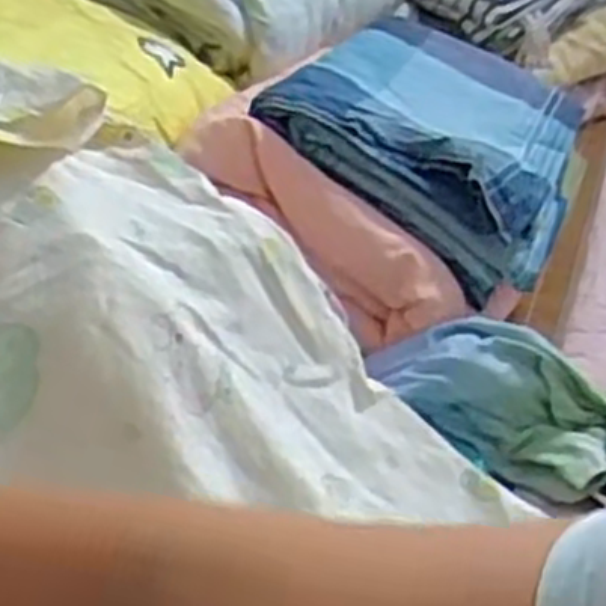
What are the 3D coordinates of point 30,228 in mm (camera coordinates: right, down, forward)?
(-135, -37, 564)

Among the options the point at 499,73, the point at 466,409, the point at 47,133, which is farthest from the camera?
the point at 499,73

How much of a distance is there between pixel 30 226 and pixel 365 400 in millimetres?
235

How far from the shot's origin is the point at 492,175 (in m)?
0.988

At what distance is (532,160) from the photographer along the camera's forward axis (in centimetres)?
112.3

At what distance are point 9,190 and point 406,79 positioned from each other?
65.4 cm

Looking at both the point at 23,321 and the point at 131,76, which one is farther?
the point at 131,76

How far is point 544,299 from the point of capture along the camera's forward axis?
125.6 cm

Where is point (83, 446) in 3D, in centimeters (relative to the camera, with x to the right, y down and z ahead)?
(-10.4, 6.8, 54.0)

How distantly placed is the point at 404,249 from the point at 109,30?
1.211 ft

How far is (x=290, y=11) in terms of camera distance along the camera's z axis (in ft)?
3.989

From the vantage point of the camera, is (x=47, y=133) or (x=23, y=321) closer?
(x=23, y=321)

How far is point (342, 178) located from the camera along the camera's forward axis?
3.163 ft

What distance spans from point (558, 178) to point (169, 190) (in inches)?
23.40

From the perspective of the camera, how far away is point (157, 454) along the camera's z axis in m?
0.553

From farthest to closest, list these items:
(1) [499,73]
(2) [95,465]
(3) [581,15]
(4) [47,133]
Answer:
(3) [581,15] → (1) [499,73] → (4) [47,133] → (2) [95,465]

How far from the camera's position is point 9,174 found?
58.6 cm

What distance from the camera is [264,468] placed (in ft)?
1.948

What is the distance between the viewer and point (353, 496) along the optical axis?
25.34 inches

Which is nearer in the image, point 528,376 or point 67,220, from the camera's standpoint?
point 67,220

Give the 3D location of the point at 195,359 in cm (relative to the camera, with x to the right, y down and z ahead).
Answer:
(-5.5, 2.9, 58.0)

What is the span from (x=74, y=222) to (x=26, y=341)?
7.3 cm

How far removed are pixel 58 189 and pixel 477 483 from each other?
317 mm
